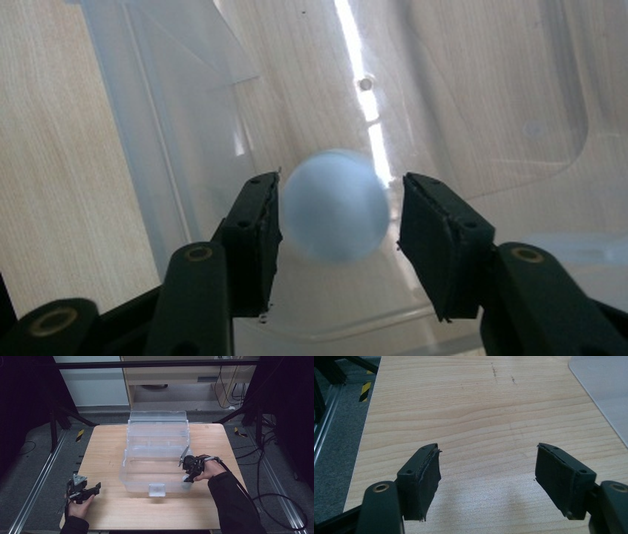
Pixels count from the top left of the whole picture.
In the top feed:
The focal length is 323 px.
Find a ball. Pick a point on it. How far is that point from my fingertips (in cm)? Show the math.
Where the fingertips would meet: at (339, 196), depth ≈ 11.2 cm
Ball: at (335, 205), depth ≈ 16.5 cm
Forward = object depth - fingertip depth = 16.5 - 11.2 = 5.3 cm
Right of the fingertips ≈ 0.2 cm
Down from the fingertips ≈ 0.8 cm
Total distance = √(forward² + right² + down²) = √(5.3² + 0.2² + 0.8²) = 5.4 cm
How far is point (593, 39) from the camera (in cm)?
16.6
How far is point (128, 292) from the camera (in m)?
0.177
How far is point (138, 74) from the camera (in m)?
0.169
